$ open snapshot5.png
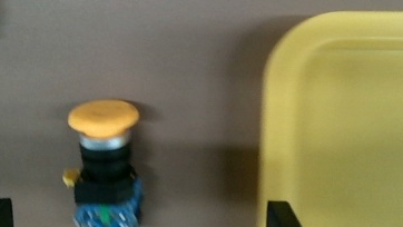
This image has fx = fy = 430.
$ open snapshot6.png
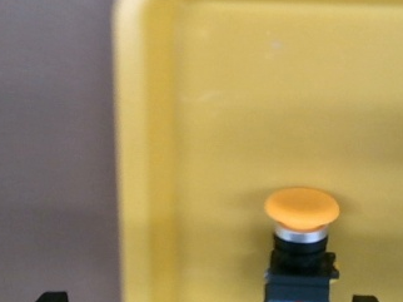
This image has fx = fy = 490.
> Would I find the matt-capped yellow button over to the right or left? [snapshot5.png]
left
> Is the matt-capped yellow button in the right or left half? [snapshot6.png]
right
